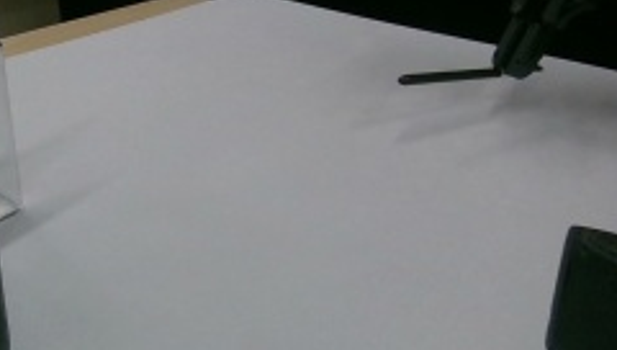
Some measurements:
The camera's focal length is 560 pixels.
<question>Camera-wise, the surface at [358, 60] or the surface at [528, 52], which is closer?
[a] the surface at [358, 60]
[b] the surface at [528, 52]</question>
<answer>[b] the surface at [528, 52]</answer>
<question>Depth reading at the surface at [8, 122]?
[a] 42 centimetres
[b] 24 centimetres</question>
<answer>[b] 24 centimetres</answer>
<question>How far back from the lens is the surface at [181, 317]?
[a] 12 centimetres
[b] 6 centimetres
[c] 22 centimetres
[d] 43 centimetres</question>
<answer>[c] 22 centimetres</answer>
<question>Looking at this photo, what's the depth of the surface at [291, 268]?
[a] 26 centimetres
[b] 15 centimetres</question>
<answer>[a] 26 centimetres</answer>
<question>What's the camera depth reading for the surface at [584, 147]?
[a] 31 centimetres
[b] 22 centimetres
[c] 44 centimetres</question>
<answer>[c] 44 centimetres</answer>
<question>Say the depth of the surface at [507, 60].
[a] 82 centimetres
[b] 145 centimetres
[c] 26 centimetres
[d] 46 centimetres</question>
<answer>[d] 46 centimetres</answer>
